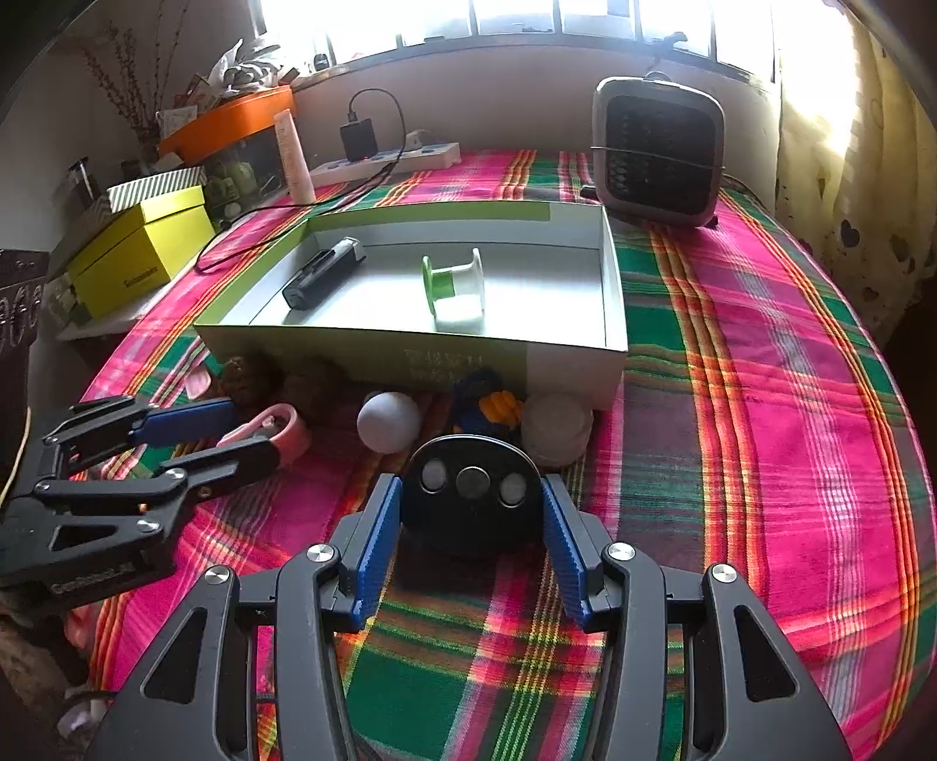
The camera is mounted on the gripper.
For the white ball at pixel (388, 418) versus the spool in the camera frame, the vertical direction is down.
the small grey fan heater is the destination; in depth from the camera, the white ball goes farther
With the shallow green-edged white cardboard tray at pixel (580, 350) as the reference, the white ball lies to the left in the picture.
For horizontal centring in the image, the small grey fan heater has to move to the left.
